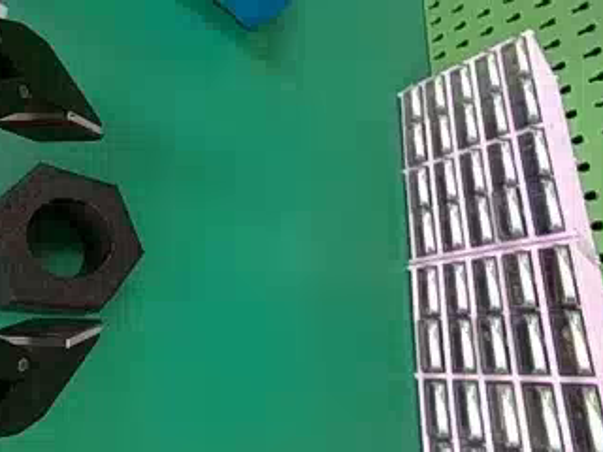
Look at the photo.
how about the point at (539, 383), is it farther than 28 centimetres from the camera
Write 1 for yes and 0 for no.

1

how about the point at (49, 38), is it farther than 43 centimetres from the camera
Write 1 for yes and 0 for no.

0

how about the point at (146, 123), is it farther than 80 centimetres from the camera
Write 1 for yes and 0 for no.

0

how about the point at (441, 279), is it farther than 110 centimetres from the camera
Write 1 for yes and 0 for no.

0

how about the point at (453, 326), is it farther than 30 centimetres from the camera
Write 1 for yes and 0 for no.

1

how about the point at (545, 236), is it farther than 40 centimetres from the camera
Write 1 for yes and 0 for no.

1

